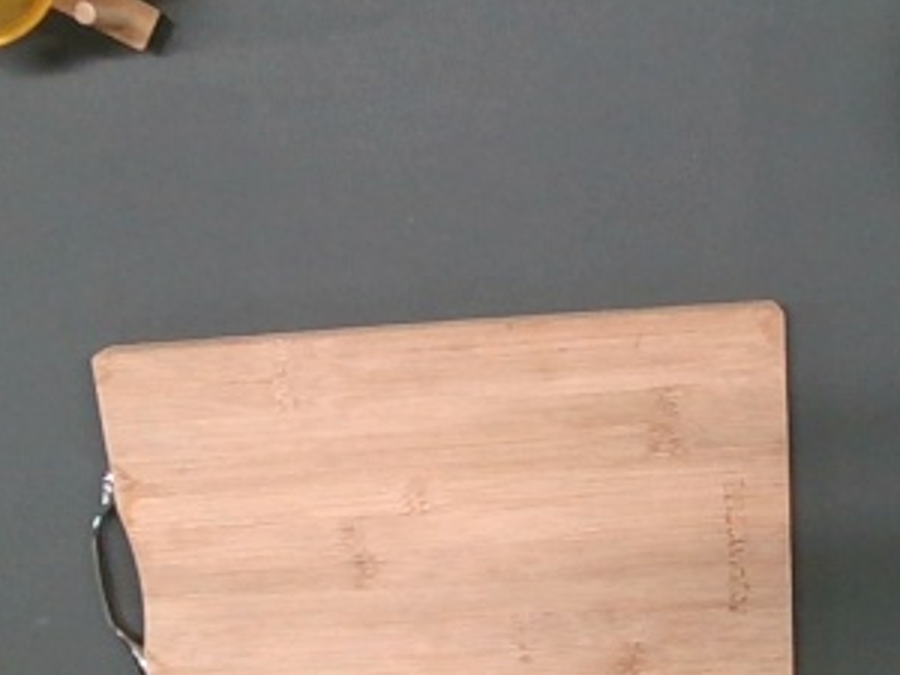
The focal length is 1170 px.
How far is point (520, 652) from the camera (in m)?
0.587
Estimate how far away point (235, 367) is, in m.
0.555
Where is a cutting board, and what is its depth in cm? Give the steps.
Position in the image: (451, 550)
Opposite edges: (140, 571), (786, 530)
Apparent size = sqrt((786 - 140)**2 + (571 - 530)**2) = 647 px
Physical size ~ 32.3 cm
Distance = focal length * physical size / apparent size = 1170 * 32.3 / 647 = 58.4 cm
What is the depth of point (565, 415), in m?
0.555
